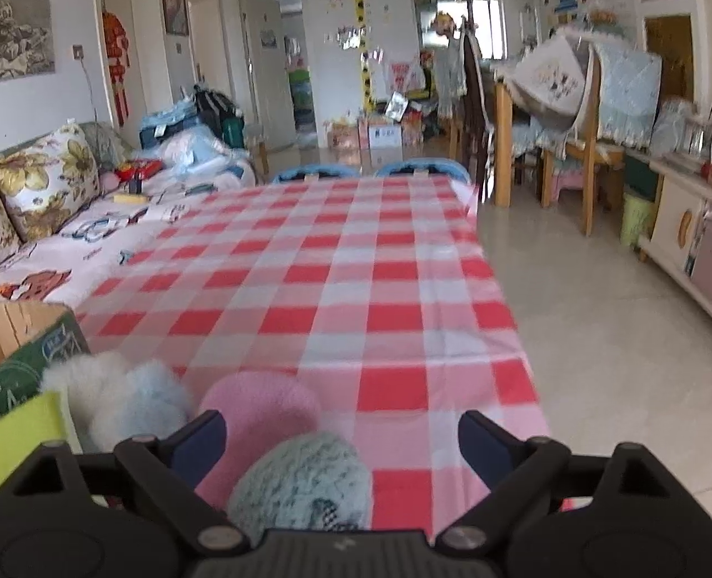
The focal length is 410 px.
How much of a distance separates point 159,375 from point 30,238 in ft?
4.36

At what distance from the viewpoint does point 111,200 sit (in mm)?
1426

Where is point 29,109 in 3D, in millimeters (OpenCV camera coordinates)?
(-1432, -837, 1287)

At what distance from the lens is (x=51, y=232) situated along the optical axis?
115.8 centimetres

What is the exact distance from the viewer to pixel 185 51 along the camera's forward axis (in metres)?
2.73

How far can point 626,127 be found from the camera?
4.490 feet

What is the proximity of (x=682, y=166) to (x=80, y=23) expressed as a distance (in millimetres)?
2809

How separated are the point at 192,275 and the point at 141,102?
2702mm

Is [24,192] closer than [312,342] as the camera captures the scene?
No

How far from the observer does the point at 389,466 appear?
0.827 ft

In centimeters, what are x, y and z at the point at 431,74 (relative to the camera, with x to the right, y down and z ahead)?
(73.9, -209.5, 361.9)

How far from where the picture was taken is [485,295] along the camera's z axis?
17.08 inches

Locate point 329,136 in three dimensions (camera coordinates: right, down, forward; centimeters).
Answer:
(-26.1, -156.1, 403.8)

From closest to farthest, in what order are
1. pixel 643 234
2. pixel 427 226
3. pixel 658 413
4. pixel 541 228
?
pixel 427 226 → pixel 658 413 → pixel 643 234 → pixel 541 228

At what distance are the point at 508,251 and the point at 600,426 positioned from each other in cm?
92.9

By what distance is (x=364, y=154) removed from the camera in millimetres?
3787

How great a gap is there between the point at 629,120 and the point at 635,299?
2.562ft

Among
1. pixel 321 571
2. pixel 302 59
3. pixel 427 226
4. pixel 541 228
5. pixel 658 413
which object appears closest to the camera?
pixel 321 571

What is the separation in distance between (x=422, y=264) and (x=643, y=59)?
1640 mm

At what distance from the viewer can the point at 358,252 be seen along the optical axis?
557 mm

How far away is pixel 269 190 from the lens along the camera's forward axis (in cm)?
92.5

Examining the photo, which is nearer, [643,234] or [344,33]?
[643,234]
